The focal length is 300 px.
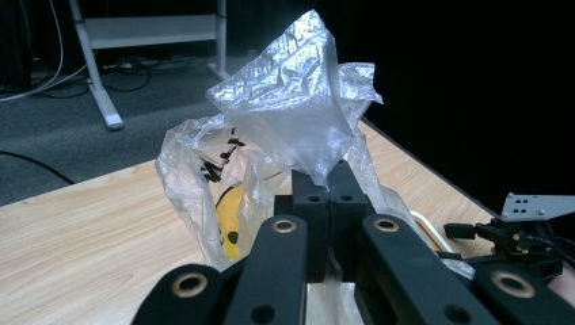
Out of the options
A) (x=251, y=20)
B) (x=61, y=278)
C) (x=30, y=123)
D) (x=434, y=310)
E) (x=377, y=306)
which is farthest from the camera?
(x=251, y=20)

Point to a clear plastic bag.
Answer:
[285, 115]

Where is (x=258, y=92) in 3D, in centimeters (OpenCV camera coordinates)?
(-1.1, -2.6, 11.1)

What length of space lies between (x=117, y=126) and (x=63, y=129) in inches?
9.36

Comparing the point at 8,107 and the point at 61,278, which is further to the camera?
the point at 8,107

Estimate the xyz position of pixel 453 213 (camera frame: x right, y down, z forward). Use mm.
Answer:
(285, 87, 504)

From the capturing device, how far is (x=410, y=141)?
1.24 m

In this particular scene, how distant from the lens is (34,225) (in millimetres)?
364

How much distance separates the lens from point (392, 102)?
4.165 feet

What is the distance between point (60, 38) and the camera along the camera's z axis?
1.50 m

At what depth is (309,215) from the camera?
0.08 m

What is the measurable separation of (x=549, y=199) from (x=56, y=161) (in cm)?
157.0

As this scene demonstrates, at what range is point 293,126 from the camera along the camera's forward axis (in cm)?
10.3

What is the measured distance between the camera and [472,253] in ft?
1.46

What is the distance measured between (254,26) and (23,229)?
2.21 m

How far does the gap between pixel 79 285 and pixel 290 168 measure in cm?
34.6

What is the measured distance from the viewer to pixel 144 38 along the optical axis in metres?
1.64

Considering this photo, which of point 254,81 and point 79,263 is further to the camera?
point 79,263
